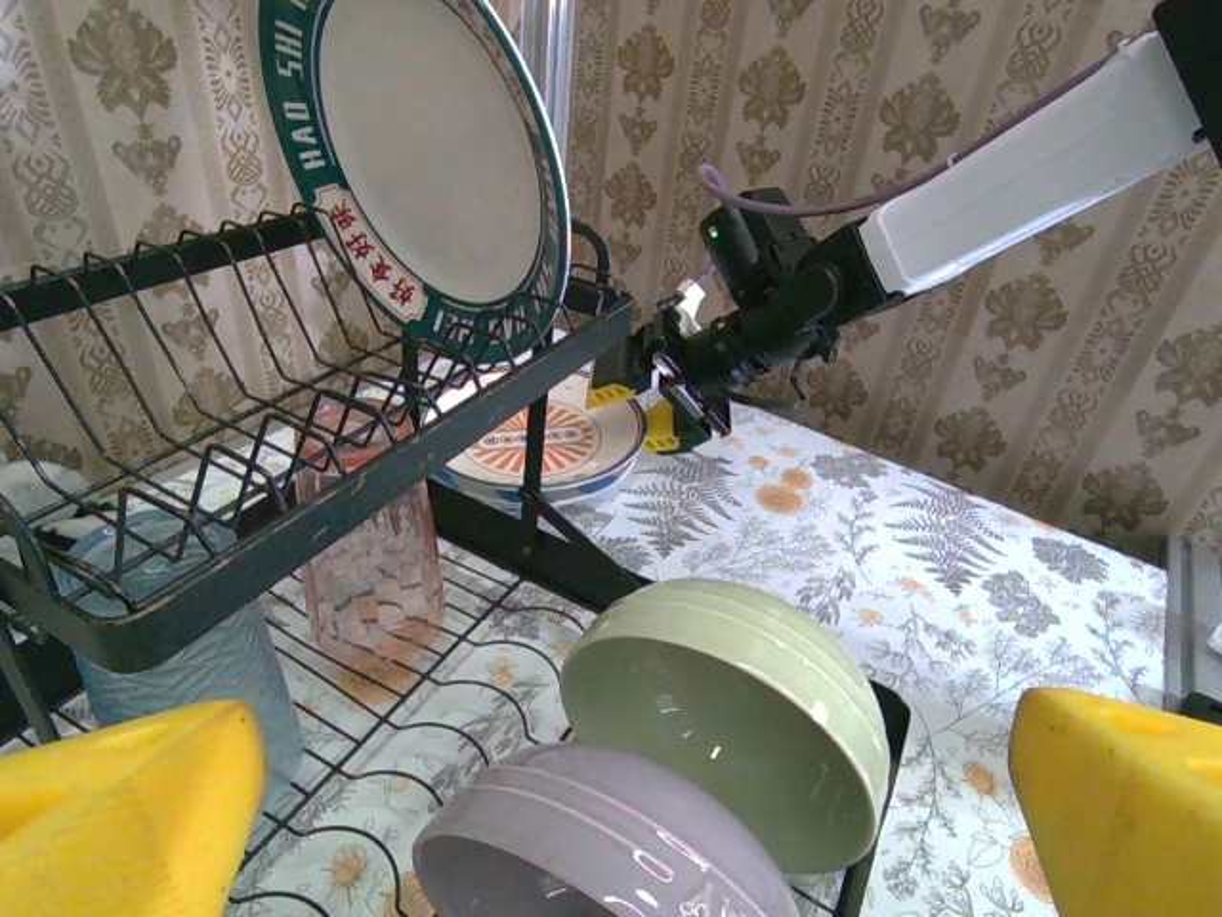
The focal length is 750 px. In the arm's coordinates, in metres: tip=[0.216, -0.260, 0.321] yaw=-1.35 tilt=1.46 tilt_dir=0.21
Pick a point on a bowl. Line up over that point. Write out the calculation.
Bowl: at (569, 830)
Spot straight below the gripper: below the image
Gap right in the image ≈ -0.005 m
Gap up in the image ≈ 0.069 m
Image right, in the arm's axes = (cos(yaw), sin(yaw)) = (cos(-1.35), sin(-1.35)) = (0.219, -0.976)
Image up, in the arm's axes = (-sin(yaw), cos(yaw)) = (0.976, 0.219)
Move = gap right × image right + gap up × image up = -0.005 × (0.219, -0.976) + 0.069 × (0.976, 0.219) = (0.066, 0.020) m
New position = tip + move = (0.216, -0.260) + (0.066, 0.020) = (0.282, -0.240) m
Length of the move = √(0.066² + 0.020²) = 0.069 m
Lined up already (within 0.02 m)? 0.069 ≥ 0.02, so no
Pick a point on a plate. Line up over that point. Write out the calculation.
Plate: at (413, 132)
Spot straight below the gripper: below the image
Gap right in the image ≈ -0.100 m
Gap up in the image ≈ 0.319 m
Image right, in the arm's axes = (cos(yaw), sin(yaw)) = (cos(-1.35), sin(-1.35)) = (0.219, -0.976)
Image up, in the arm's axes = (-sin(yaw), cos(yaw)) = (0.976, 0.219)
Move = gap right × image right + gap up × image up = -0.100 × (0.219, -0.976) + 0.319 × (0.976, 0.219) = (0.289, 0.167) m
New position = tip + move = (0.216, -0.260) + (0.289, 0.167) = (0.505, -0.093) m
Length of the move = √(0.289² + 0.167²) = 0.334 m
Lined up already (within 0.02 m)? 0.334 ≥ 0.02, so no
